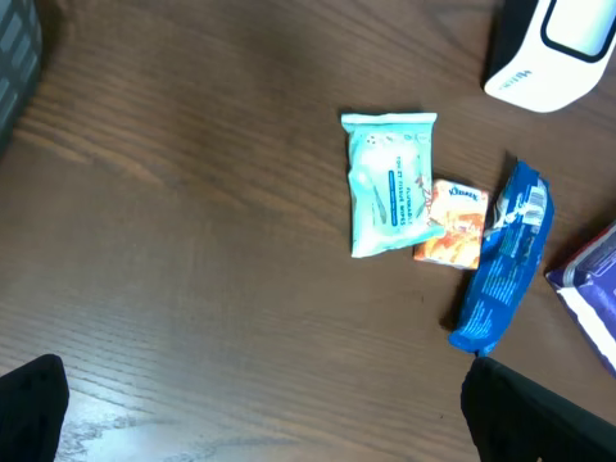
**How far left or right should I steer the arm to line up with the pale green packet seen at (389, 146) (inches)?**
4.4 right

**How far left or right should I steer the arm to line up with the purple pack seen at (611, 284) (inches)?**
12.5 right

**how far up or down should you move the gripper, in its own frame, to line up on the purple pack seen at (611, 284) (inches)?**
5.3 down

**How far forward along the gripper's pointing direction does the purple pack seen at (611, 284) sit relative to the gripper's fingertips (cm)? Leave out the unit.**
24.5

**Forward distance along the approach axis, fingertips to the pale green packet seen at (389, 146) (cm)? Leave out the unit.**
29.3

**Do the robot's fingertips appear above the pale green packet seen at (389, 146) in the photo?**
no

